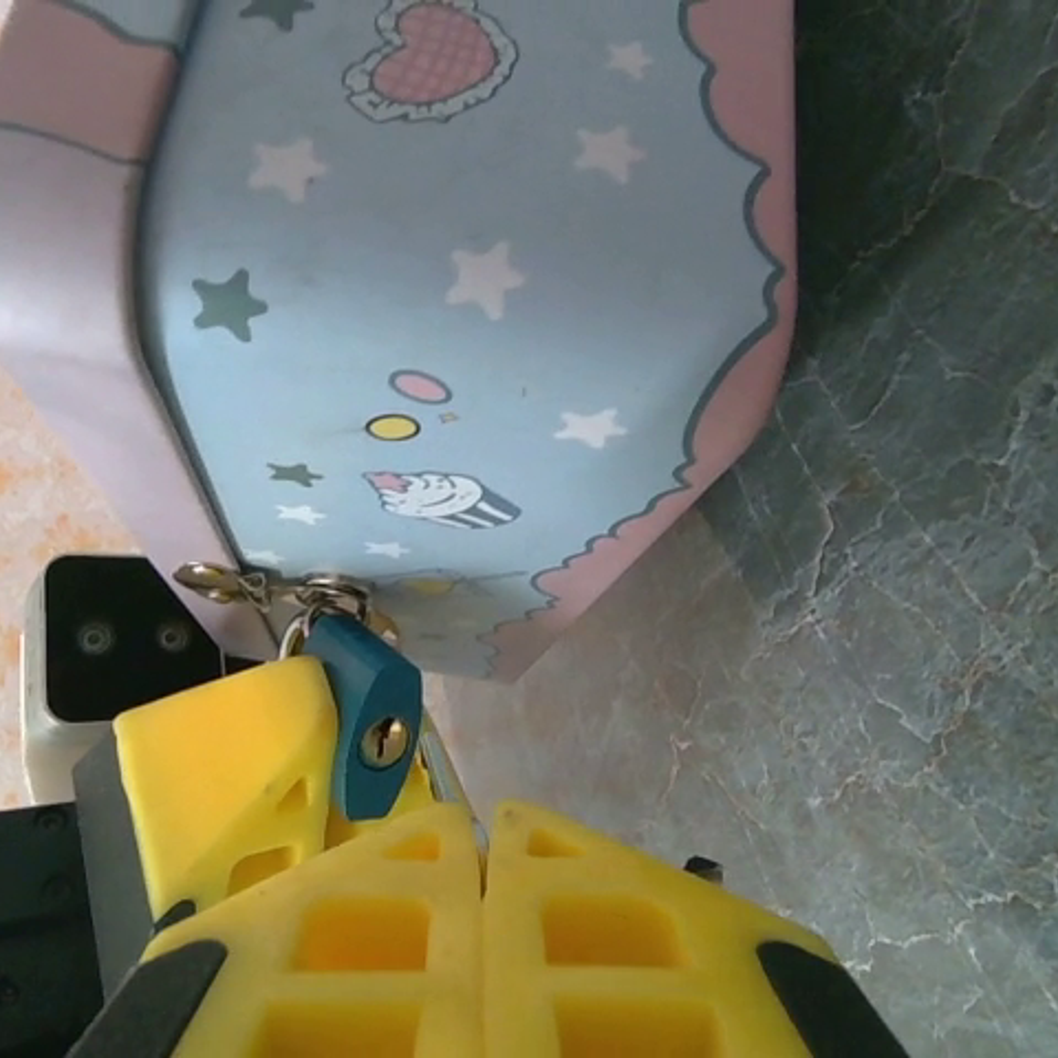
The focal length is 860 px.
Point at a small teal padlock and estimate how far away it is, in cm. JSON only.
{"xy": [375, 684], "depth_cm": 12.6}
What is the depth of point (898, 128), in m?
0.12
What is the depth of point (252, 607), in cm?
15.6
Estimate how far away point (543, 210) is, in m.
0.08
